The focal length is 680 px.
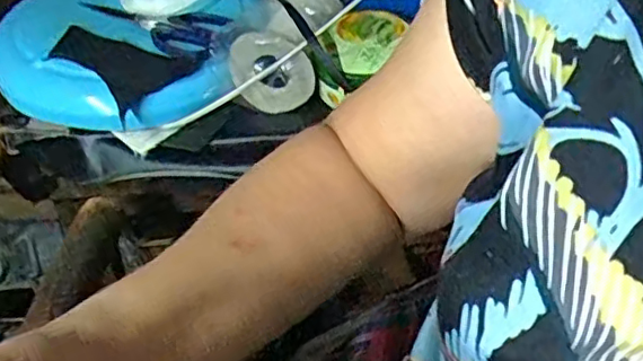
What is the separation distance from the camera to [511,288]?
240mm

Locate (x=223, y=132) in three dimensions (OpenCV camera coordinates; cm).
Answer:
(-9.5, -4.6, 65.6)

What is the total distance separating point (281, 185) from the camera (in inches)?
13.97

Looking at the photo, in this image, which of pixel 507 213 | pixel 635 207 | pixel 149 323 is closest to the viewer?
pixel 635 207

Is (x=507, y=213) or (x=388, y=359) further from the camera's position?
(x=388, y=359)

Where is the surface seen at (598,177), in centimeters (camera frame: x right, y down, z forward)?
(8.7, -0.1, 21.3)

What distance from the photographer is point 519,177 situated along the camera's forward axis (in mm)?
227

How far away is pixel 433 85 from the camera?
0.998 feet

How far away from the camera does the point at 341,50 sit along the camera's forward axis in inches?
25.25

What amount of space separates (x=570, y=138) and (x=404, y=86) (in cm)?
11.9

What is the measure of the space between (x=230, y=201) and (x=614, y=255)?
0.647ft

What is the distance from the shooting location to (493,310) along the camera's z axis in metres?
0.244

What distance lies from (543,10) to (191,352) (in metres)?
0.195

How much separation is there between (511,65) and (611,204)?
6.0cm

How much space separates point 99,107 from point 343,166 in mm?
361

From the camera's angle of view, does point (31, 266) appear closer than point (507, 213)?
No

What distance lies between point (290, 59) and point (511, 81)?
1.315 feet

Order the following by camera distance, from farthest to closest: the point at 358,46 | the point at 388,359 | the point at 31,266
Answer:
the point at 31,266
the point at 358,46
the point at 388,359

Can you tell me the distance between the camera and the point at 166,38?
2.213 ft

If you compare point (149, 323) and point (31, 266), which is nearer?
point (149, 323)

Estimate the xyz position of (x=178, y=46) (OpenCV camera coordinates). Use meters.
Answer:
(-0.143, -0.134, 0.678)

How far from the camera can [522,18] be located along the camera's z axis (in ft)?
0.770

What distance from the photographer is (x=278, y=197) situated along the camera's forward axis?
0.349 metres
